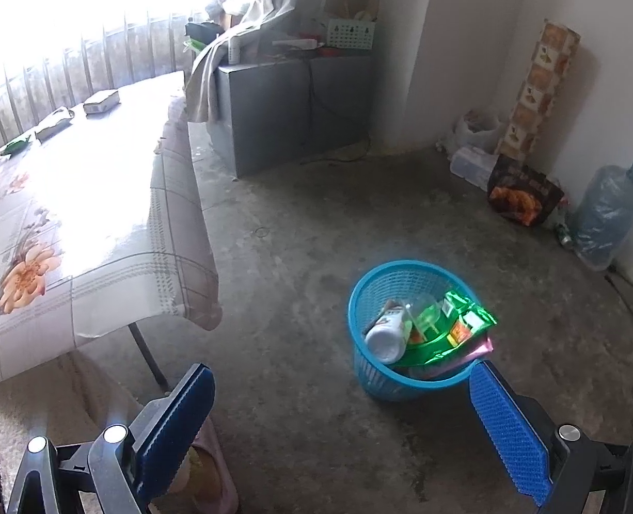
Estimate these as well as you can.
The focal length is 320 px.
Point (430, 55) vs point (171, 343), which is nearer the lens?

Point (171, 343).

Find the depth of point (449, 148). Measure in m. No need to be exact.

~1.30 m.

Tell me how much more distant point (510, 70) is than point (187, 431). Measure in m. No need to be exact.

~1.05 m.

